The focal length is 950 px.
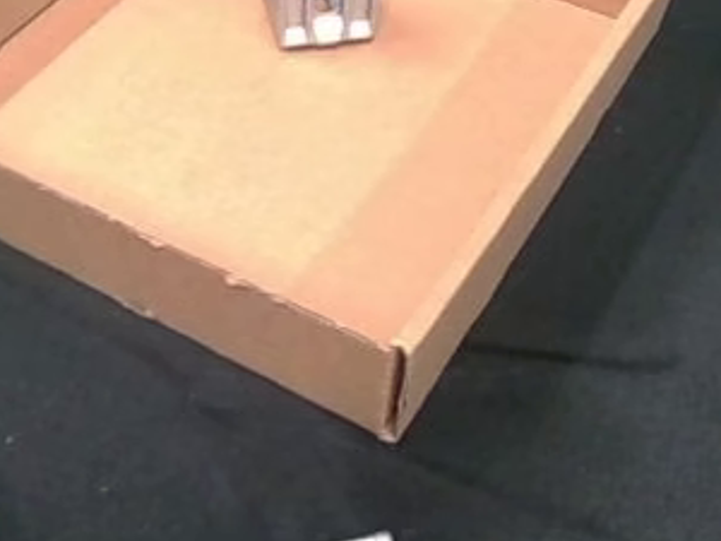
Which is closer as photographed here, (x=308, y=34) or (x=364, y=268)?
(x=364, y=268)

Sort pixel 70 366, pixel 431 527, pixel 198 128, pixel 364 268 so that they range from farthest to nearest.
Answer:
pixel 198 128
pixel 364 268
pixel 70 366
pixel 431 527

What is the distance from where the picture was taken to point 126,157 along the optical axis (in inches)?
11.73

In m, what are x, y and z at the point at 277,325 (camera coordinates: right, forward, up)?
(-0.020, 0.228, -0.014)

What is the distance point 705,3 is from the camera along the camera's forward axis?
36.7cm

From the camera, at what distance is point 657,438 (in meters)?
0.248

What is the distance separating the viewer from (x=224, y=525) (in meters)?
0.224

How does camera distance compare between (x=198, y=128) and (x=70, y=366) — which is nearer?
(x=70, y=366)

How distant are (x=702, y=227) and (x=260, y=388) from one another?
0.144m

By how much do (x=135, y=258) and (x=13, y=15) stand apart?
14.0cm

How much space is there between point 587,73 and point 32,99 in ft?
0.581

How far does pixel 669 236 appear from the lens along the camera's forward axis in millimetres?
292

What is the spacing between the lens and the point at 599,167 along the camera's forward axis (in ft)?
1.016

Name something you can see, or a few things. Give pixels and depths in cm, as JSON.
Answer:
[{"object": "shallow tan cardboard box", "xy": [111, 277], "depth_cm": 25.5}]

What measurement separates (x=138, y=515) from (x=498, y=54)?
0.669 ft

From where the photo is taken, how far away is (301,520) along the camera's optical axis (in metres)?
0.227

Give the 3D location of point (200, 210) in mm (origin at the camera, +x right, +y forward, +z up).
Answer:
(-49, 285, 18)

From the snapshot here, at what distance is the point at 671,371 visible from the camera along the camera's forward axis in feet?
0.858
